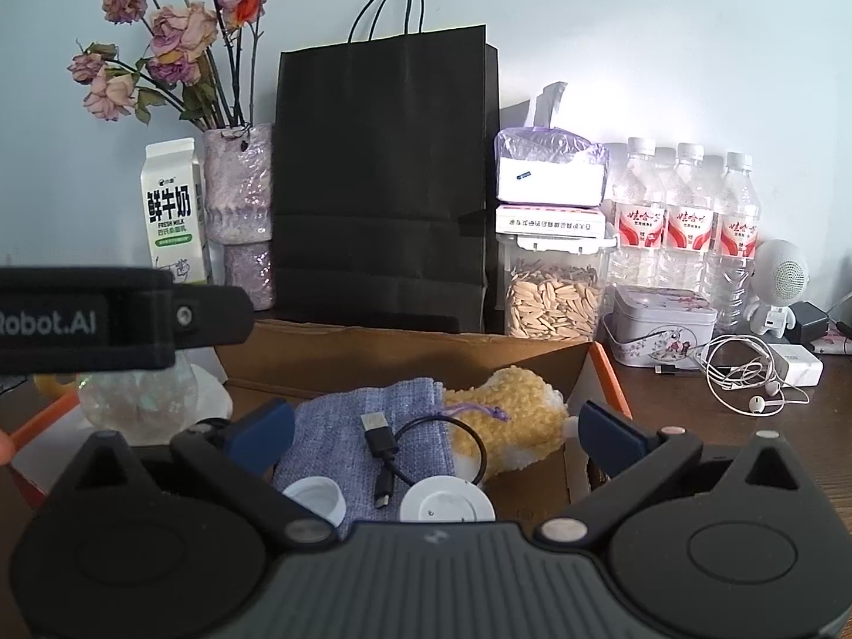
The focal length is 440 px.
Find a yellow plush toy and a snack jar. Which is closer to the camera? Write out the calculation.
Yellow plush toy: at (519, 417), depth ≈ 22.5 cm
Snack jar: at (555, 276), depth ≈ 42.2 cm
Compare the depths: 22.5 < 42.2
Closer: yellow plush toy
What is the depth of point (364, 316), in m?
0.494
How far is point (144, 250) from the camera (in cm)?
72.3
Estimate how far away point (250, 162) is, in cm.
47.4
